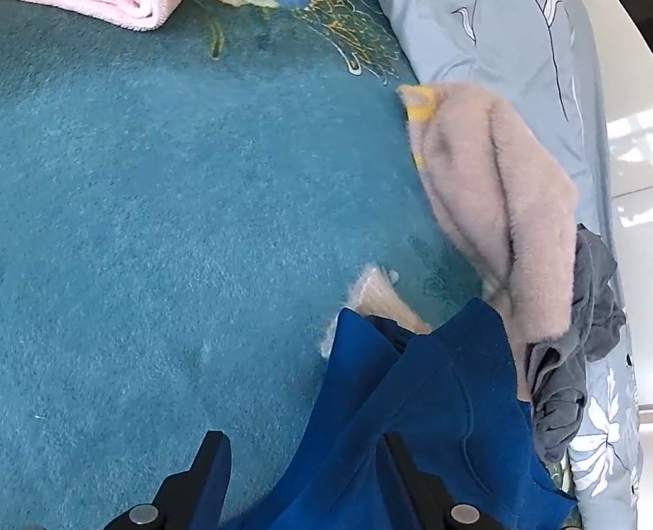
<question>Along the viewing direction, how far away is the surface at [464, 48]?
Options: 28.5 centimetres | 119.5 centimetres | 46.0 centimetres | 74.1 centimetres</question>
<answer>46.0 centimetres</answer>
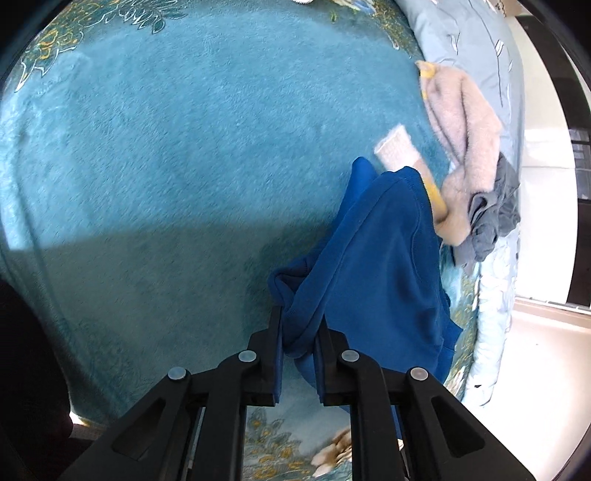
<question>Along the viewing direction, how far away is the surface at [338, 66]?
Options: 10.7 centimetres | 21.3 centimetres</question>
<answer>21.3 centimetres</answer>
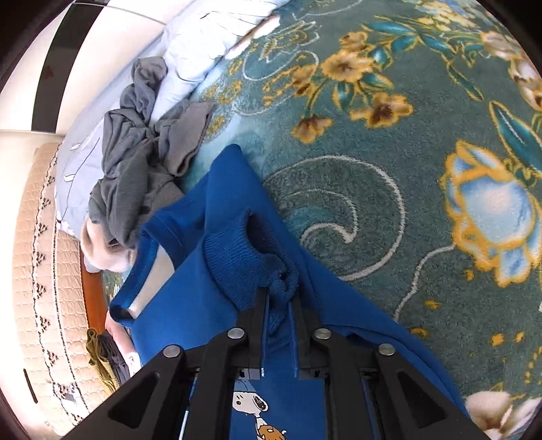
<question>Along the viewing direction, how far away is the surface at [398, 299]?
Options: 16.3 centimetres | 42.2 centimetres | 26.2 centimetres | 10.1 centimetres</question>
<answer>10.1 centimetres</answer>
